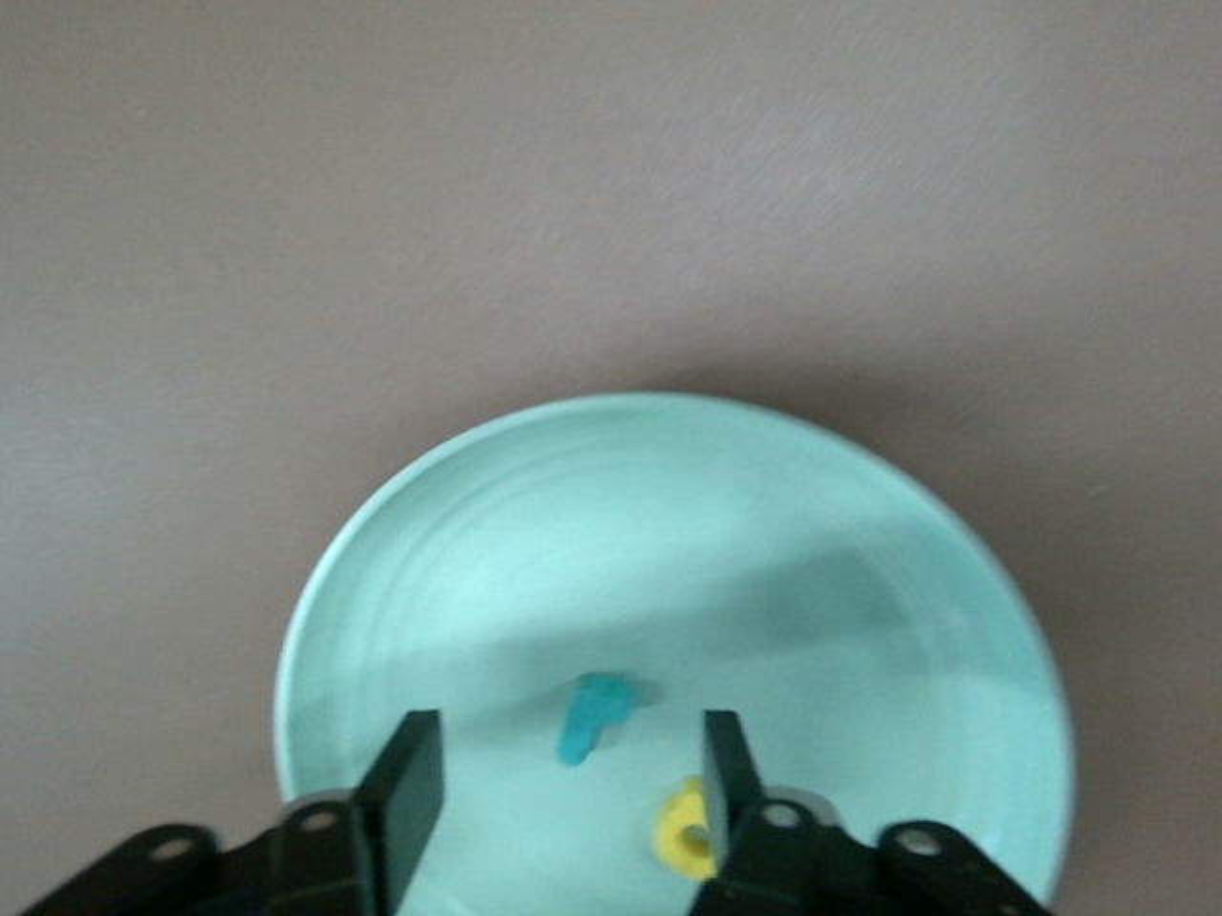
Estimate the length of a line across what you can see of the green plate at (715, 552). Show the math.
Physical span ~ 18.4 cm
Edges: (283, 654), (1047, 654)
Apparent span = 1047 - 283 = 764 px
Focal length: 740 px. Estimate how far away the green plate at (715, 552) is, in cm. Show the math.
Depth = focal length * physical span / apparent span = 740 * 18.4 / 764 = 17.8 cm
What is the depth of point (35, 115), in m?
0.197
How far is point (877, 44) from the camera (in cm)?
16.7
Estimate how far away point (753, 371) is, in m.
0.185
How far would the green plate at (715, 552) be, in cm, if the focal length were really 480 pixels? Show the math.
Depth = focal length * physical span / apparent span = 480 * 18.4 / 764 = 11.6 cm
